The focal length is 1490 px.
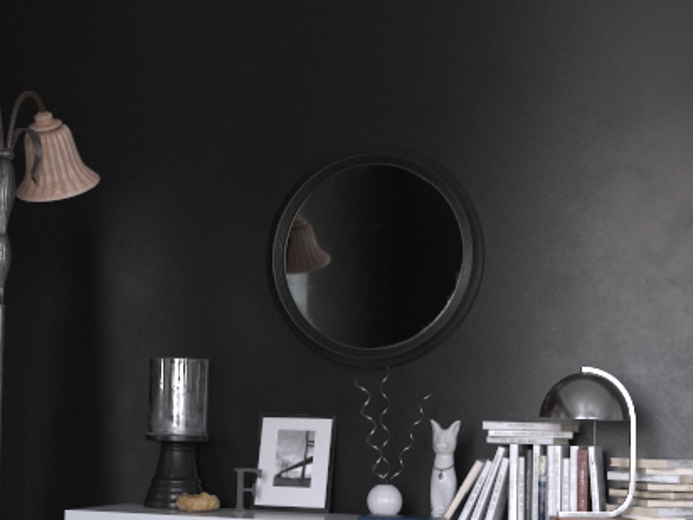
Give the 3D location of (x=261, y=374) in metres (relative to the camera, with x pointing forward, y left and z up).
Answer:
(6.31, 0.36, -0.49)

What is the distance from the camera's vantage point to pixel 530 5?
6158 millimetres

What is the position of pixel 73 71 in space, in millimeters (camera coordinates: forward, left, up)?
(6718, 1235, 850)

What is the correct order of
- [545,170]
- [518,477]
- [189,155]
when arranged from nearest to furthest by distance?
[518,477], [545,170], [189,155]

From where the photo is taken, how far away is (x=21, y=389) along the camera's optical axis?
654 cm

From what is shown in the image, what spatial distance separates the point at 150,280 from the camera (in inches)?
256

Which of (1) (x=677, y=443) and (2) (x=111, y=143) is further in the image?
(2) (x=111, y=143)

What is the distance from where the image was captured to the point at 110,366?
21.4ft

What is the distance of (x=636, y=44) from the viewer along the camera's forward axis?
602 cm

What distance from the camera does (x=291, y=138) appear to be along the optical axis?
639cm

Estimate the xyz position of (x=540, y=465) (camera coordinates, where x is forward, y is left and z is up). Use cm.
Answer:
(556, -72, -76)

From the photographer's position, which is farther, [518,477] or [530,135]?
[530,135]

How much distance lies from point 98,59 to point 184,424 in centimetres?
174

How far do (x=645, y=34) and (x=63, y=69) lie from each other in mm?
2549

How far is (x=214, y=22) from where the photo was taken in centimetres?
655

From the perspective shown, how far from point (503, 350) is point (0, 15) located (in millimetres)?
2593

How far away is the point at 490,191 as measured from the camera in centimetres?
612

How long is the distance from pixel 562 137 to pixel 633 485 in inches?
58.2

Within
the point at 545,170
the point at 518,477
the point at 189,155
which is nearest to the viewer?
the point at 518,477

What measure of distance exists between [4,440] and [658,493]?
2.78 m

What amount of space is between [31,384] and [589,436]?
247 cm

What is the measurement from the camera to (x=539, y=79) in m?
6.11

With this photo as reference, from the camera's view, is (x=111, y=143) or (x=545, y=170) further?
(x=111, y=143)
